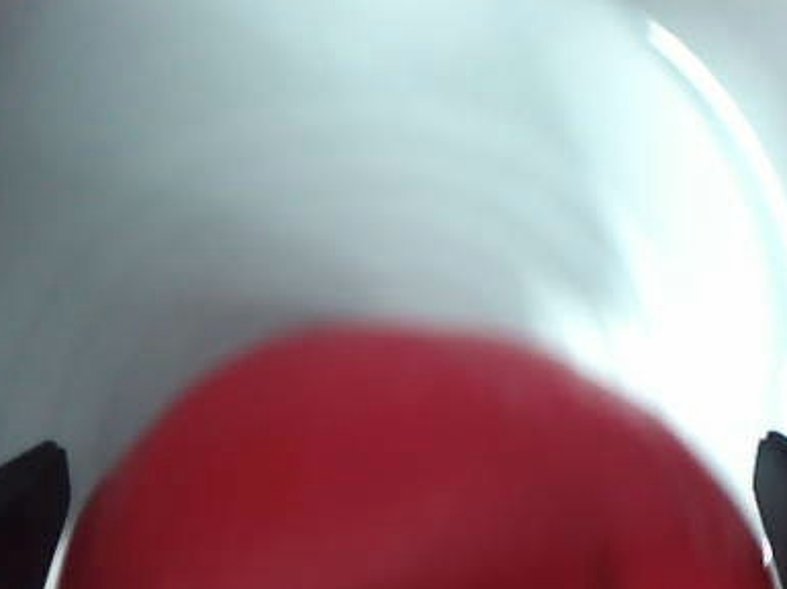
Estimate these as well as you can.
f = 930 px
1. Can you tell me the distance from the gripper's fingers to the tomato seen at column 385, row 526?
roughly 17 millimeters
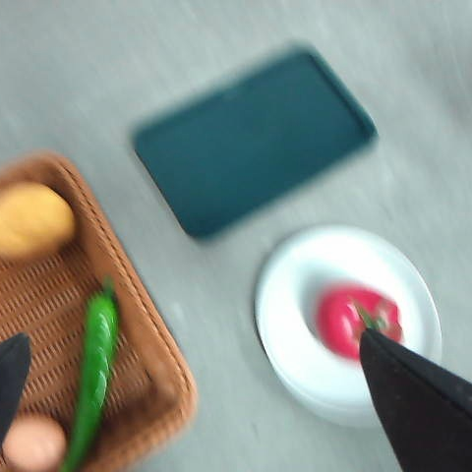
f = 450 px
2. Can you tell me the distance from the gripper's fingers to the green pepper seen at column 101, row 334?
roughly 319 millimeters
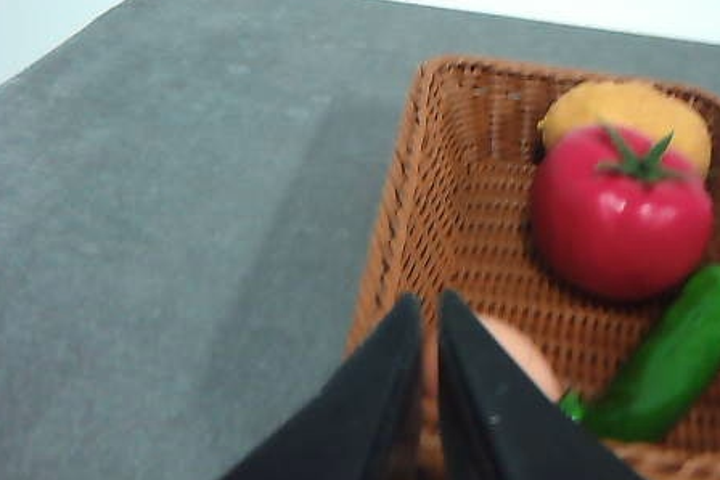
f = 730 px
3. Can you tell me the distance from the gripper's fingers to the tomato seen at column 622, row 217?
roughly 212 millimeters
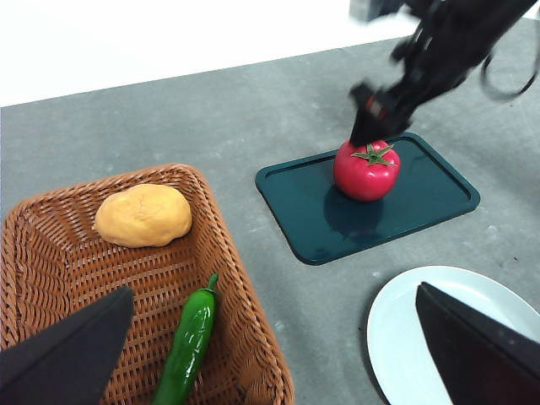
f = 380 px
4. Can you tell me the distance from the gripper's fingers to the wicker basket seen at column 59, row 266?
roughly 362 millimeters
